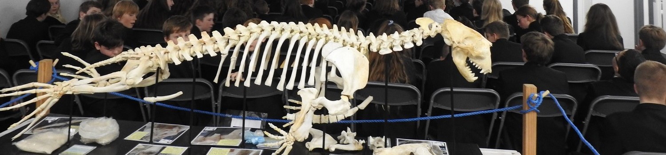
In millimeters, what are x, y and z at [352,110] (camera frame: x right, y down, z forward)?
(107, 179, 2721)

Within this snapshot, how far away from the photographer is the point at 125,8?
18.3 feet

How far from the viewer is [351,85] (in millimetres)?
2717

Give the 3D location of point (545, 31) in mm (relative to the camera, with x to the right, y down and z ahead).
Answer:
(2471, -535, 5840)

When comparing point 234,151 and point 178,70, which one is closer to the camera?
point 234,151

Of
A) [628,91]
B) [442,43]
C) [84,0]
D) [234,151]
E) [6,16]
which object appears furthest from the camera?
[84,0]

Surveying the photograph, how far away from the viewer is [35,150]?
2975 millimetres

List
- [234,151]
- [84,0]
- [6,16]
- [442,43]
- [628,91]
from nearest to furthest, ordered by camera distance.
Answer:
[234,151], [628,91], [442,43], [6,16], [84,0]

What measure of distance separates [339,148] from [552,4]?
209 inches

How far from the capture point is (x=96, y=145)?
3139mm

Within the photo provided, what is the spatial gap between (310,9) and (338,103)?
16.0 ft

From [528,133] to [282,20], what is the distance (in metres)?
3.70

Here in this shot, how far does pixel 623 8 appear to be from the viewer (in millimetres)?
9055

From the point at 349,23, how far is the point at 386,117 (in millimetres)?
2599

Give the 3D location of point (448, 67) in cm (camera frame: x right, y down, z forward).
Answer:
(94, -8, 406)

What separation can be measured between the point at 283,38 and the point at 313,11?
4668mm

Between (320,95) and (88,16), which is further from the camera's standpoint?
(88,16)

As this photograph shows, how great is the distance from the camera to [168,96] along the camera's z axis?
275 centimetres

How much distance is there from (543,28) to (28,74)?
524cm

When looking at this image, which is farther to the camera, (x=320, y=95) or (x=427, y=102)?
(x=427, y=102)

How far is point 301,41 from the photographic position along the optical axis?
2838mm

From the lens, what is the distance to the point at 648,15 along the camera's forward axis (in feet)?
27.3

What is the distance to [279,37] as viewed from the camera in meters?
3.02
